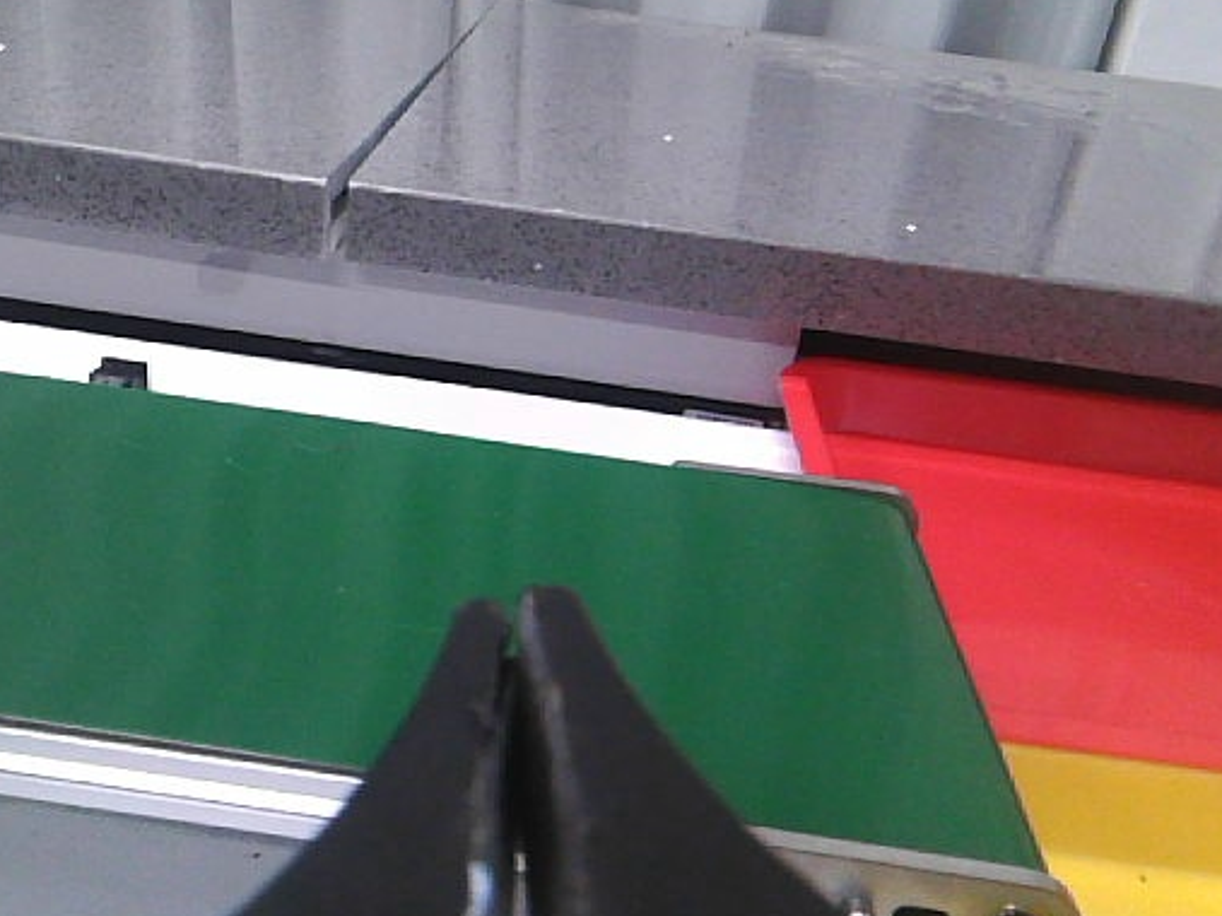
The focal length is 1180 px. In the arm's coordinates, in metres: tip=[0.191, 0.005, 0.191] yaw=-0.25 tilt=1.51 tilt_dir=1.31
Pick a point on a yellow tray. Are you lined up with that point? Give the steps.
Yellow tray: at (1170, 852)
Spot straight below the gripper: below the image
Offset right in the image: about 0.203 m
Offset up in the image: about 0.164 m
Image right, in the arm's axes = (cos(yaw), sin(yaw)) = (cos(-0.25), sin(-0.25)) = (0.969, -0.247)
Image up, in the arm's axes = (-sin(yaw), cos(yaw)) = (0.247, 0.969)
Move = offset right * image right + offset up * image up = 0.203 * (0.969, -0.247) + 0.164 * (0.247, 0.969) = (0.237, 0.109) m
Target = tip + move = (0.191, 0.005) + (0.237, 0.109) = (0.428, 0.114) m
Length of the move = sqrt(0.237^2 + 0.109^2) = 0.261 m
Lined up (within 0.02 m)? 0.261 >= 0.02, so no
